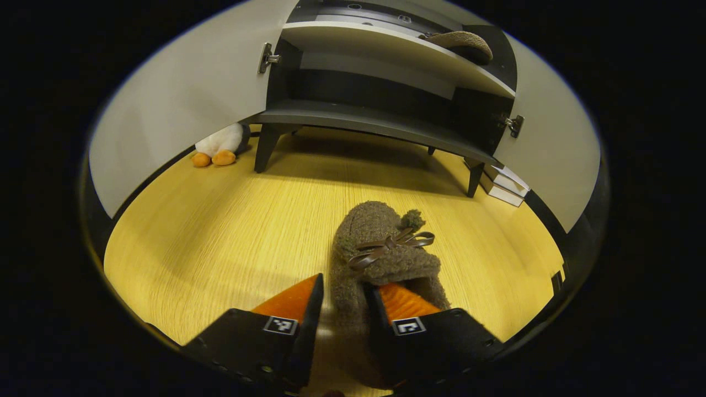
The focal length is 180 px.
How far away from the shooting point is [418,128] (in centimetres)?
27.4

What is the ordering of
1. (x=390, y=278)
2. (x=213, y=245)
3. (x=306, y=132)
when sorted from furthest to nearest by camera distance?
1. (x=306, y=132)
2. (x=213, y=245)
3. (x=390, y=278)

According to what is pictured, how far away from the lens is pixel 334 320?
126 mm

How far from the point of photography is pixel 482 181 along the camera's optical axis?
402 millimetres

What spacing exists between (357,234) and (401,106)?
1.464 feet

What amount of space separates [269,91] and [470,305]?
431 mm

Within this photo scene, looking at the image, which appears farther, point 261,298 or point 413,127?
point 413,127

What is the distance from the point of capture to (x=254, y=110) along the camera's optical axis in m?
0.17

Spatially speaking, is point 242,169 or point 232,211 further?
point 242,169

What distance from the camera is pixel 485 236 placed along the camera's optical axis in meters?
0.24

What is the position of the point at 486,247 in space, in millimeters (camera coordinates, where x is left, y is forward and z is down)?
(-229, 225, 91)

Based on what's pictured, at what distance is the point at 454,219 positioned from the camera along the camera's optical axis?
0.883 ft

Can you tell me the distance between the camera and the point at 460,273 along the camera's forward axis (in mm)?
182

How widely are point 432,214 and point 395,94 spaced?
0.38m

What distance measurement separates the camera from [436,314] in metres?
0.07

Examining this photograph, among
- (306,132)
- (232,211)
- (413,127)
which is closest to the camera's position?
(232,211)

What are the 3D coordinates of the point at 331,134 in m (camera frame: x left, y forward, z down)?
(0.059, 0.483, -0.220)

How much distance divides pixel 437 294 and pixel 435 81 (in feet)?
1.85

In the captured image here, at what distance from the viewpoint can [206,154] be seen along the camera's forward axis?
0.26m

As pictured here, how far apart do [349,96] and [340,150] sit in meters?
0.18

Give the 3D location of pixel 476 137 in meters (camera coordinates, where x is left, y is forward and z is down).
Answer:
(-0.296, 0.317, -0.170)

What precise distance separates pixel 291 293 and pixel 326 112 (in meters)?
0.27

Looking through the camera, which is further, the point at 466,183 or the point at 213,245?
the point at 466,183
